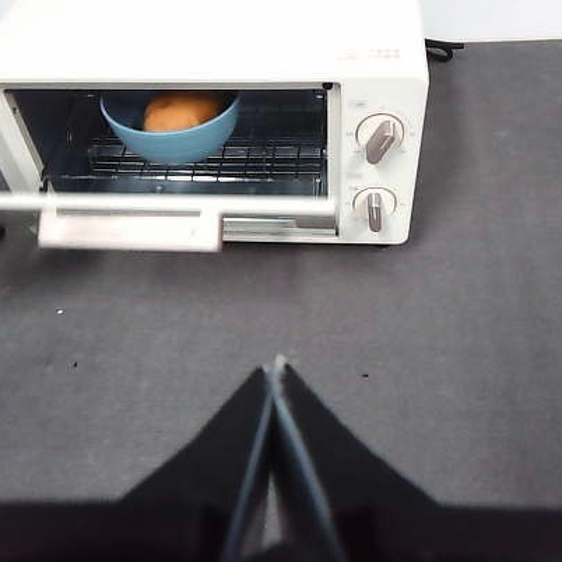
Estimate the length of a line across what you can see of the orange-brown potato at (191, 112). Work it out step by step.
Actual span: about 6.2 cm
Opposite edges: (144, 112), (218, 112)
Span in pixels = 218 - 144 = 74 px
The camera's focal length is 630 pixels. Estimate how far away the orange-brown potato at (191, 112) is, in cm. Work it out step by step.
Distance = focal length * actual span / span in pixels = 630 * 6.2 / 74 = 52.8 cm
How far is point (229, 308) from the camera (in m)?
0.576
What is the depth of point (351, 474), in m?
0.087
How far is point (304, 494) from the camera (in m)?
0.091
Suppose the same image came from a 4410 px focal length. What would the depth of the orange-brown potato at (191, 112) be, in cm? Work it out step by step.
Distance = focal length * actual span / span in pixels = 4410 * 6.2 / 74 = 369.5 cm
